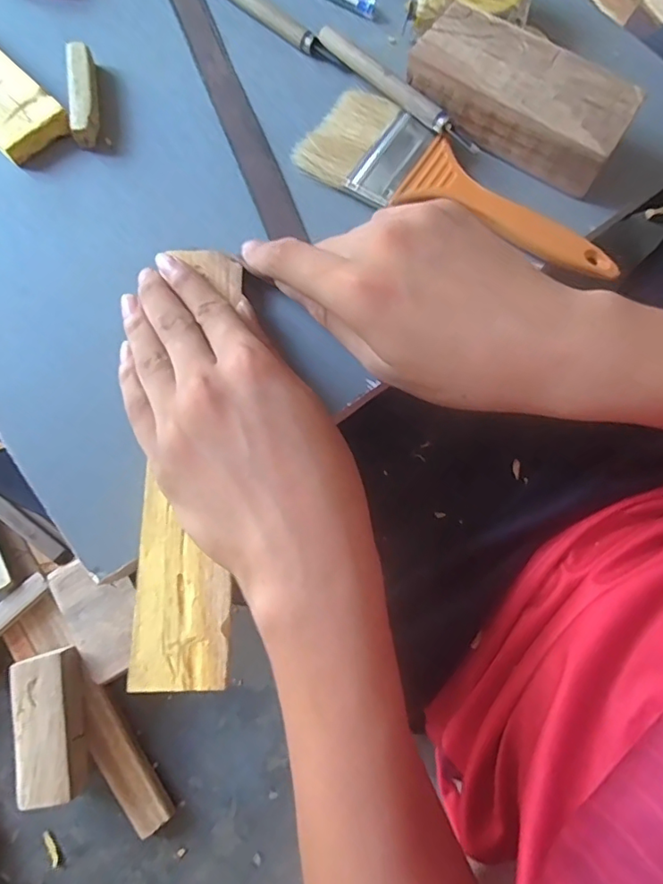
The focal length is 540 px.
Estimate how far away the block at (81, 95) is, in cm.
32.0
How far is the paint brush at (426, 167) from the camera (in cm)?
31.0
